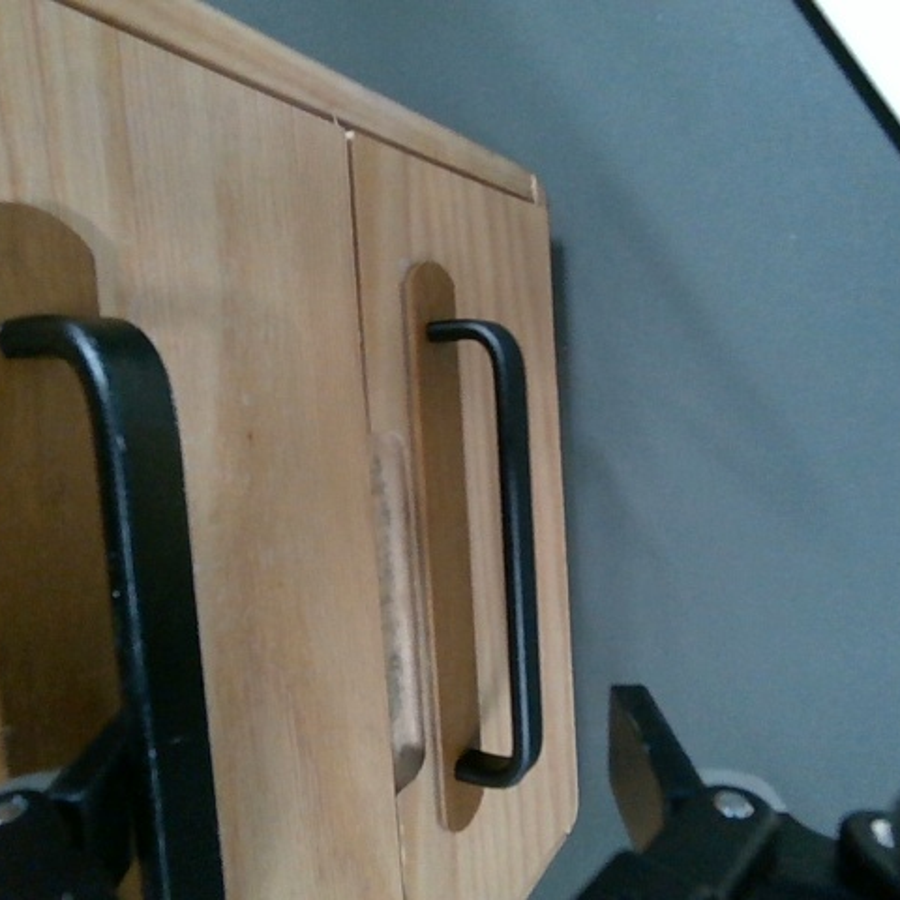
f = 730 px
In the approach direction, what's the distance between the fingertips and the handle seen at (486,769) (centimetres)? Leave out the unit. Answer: 10.2
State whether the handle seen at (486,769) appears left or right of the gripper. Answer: right
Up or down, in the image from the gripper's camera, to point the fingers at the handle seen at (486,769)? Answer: down
